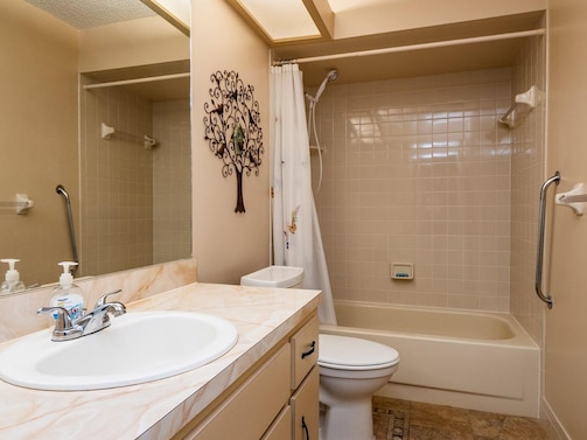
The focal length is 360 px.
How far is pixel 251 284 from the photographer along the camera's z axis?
163 cm

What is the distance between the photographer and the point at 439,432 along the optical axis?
1.71 m

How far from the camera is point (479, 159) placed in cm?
256

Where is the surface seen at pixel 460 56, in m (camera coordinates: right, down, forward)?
(1.09, -1.06, 2.29)

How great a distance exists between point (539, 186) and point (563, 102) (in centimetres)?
47

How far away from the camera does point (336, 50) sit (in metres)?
2.30

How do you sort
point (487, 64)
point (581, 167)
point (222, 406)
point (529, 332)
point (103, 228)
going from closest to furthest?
point (222, 406)
point (103, 228)
point (581, 167)
point (529, 332)
point (487, 64)

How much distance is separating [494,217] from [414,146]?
777 millimetres

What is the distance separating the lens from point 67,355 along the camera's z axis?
0.75m

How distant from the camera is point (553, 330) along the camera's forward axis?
5.41 feet

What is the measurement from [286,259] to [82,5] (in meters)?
1.58

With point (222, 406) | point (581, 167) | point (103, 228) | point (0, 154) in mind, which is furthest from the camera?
point (581, 167)

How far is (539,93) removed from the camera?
187 centimetres

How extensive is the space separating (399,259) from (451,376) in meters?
1.00

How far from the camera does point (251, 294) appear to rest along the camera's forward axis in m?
1.21

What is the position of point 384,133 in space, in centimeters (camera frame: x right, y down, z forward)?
(72, -68, 280)

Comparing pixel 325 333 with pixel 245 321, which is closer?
pixel 245 321

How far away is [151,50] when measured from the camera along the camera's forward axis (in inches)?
50.6

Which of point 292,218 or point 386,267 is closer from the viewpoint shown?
point 292,218

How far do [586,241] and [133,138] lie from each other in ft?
5.53

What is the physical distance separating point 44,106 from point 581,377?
2007mm

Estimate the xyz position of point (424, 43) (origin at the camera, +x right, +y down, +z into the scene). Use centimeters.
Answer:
(80, -108, 217)
